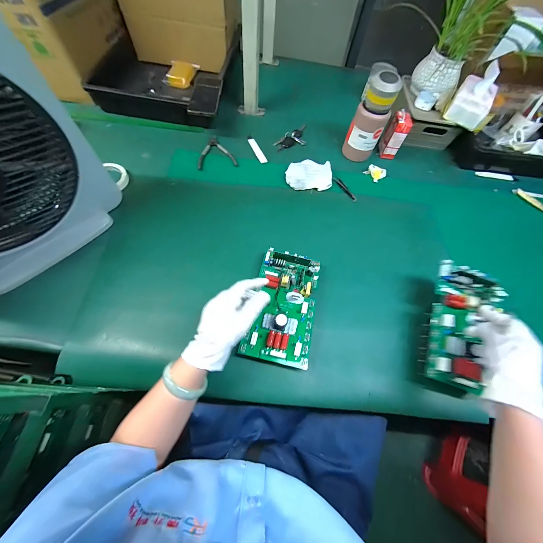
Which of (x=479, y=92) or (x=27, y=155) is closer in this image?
(x=27, y=155)

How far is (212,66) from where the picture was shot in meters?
0.87

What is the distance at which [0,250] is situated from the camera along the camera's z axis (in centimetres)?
42.2

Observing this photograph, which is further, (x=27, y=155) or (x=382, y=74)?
(x=382, y=74)

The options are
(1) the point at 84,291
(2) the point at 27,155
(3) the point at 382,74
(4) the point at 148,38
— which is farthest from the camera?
(4) the point at 148,38

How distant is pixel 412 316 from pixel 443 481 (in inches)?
34.00

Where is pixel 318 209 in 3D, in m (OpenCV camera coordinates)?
(0.124, -0.165, 0.618)

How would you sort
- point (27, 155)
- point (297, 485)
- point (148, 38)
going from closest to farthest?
point (297, 485) < point (27, 155) < point (148, 38)

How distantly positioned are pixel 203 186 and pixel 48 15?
550 millimetres

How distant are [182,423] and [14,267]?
1.454 ft

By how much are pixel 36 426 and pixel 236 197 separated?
22.65 inches

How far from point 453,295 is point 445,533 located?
34.14 inches

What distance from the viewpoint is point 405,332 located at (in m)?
0.48

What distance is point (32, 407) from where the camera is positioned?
1.151ft

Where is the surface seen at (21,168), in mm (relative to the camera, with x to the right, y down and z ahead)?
(-399, -165, 371)

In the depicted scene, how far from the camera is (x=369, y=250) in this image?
0.56 m

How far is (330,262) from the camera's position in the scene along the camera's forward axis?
0.58 m

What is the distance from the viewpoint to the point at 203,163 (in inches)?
25.40

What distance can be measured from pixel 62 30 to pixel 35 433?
3.063 ft

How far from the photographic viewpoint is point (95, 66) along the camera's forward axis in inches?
27.54

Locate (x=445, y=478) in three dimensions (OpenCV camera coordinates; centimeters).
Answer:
(65.4, 77.6, 87.1)

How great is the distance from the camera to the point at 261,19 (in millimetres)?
802

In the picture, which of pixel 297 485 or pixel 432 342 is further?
pixel 432 342
